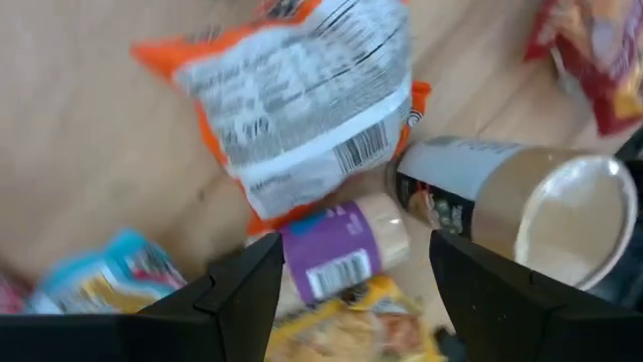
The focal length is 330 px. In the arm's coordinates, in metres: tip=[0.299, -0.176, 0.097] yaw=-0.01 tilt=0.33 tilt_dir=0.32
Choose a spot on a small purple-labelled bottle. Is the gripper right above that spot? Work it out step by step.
Small purple-labelled bottle: pixel (342, 246)
Spot straight below the gripper: (306, 194)
Offset right in the image ≈ 0.016 m
Offset up in the image ≈ -0.027 m
Image right, in the arm's axes = (cos(yaw), sin(yaw)) = (cos(-0.01), sin(-0.01)) = (1.000, -0.010)
Image up, in the arm's axes = (-sin(yaw), cos(yaw)) = (0.010, 1.000)
Move = offset right × image right + offset up × image up = 0.016 × (1.000, -0.010) + (-0.027) × (0.010, 1.000) = (0.016, -0.027) m
Goal = tip + move = (0.299, -0.176) + (0.016, -0.027) = (0.315, -0.203) m
Distance to move = √(0.016² + (-0.027)²) = 0.031 m
Lined up (within 0.02 m)? 0.031 ≥ 0.02, so no
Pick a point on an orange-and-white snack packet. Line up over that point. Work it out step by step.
Orange-and-white snack packet: pixel (300, 111)
Spot straight below the gripper: (306, 194)
Offset right in the image ≈ -0.005 m
Offset up in the image ≈ 0.042 m
Image right, in the arm's axes = (cos(yaw), sin(yaw)) = (cos(-0.01), sin(-0.01)) = (1.000, -0.010)
Image up, in the arm's axes = (-sin(yaw), cos(yaw)) = (0.010, 1.000)
Move = offset right × image right + offset up × image up = -0.005 × (1.000, -0.010) + 0.042 × (0.010, 1.000) = (-0.005, 0.042) m
Goal = tip + move = (0.299, -0.176) + (-0.005, 0.042) = (0.294, -0.134) m
Distance to move = √((-0.005)² + 0.042²) = 0.042 m
Lined up before the move (within 0.02 m)? 0.042 ≥ 0.02, so no
